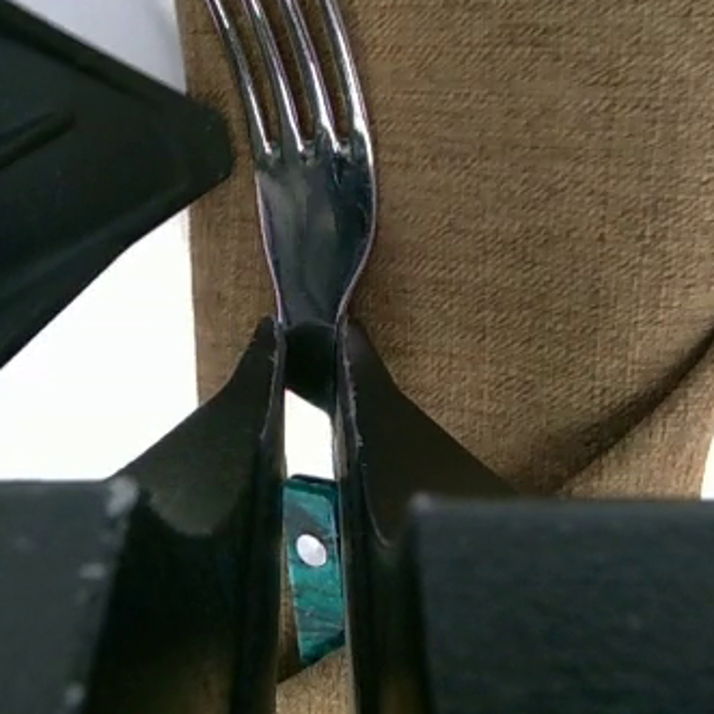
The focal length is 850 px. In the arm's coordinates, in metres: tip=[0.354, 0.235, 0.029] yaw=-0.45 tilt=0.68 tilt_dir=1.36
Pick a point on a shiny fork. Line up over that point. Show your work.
Shiny fork: pixel (313, 190)
Spot straight below the gripper: (310, 344)
Error right in the picture ≈ 0.000 m
Error up in the picture ≈ 0.027 m
Picture right, in the arm's axes = (cos(yaw), sin(yaw)) = (cos(-0.45), sin(-0.45)) = (0.900, -0.435)
Picture up, in the arm's axes = (-sin(yaw), cos(yaw)) = (0.435, 0.900)
Move = error right × picture right + error up × picture up = 0.000 × (0.900, -0.435) + 0.027 × (0.435, 0.900) = (0.012, 0.024) m
New position = tip + move = (0.354, 0.235) + (0.012, 0.024) = (0.366, 0.259) m
Length of the move = √(0.012² + 0.024²) = 0.027 m
Lined up already (within 0.02 m)? 0.027 ≥ 0.02, so no
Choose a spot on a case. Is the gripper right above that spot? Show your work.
Case: pixel (583, 50)
Spot straight below the gripper: (310, 344)
Error right in the picture ≈ 0.043 m
Error up in the picture ≈ 0.051 m
Picture right, in the arm's axes = (cos(yaw), sin(yaw)) = (cos(-0.45), sin(-0.45)) = (0.900, -0.435)
Picture up, in the arm's axes = (-sin(yaw), cos(yaw)) = (0.435, 0.900)
Move = error right × picture right + error up × picture up = 0.043 × (0.900, -0.435) + 0.051 × (0.435, 0.900) = (0.061, 0.027) m
New position = tip + move = (0.354, 0.235) + (0.061, 0.027) = (0.415, 0.262) m
Length of the move = √(0.061² + 0.027²) = 0.067 m
Lined up (within 0.02 m)? 0.067 ≥ 0.02, so no
